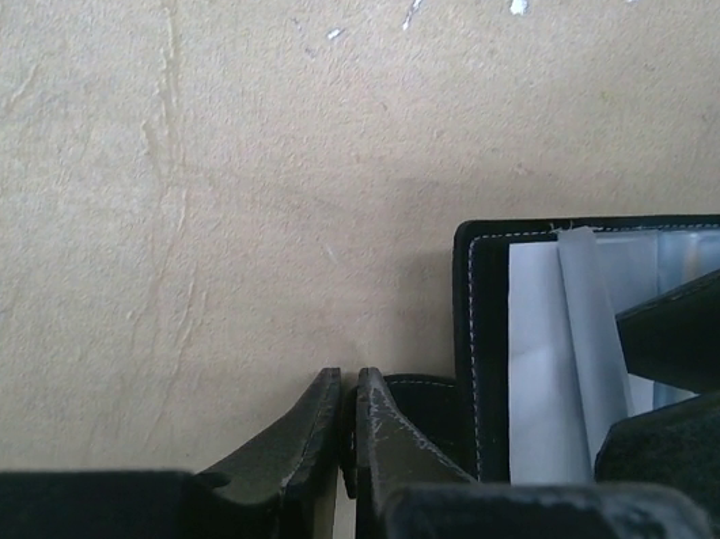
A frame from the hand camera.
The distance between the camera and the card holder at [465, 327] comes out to 5.0 inches.
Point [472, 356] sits 5.0 inches from the camera.
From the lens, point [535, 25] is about 5.9 inches away.
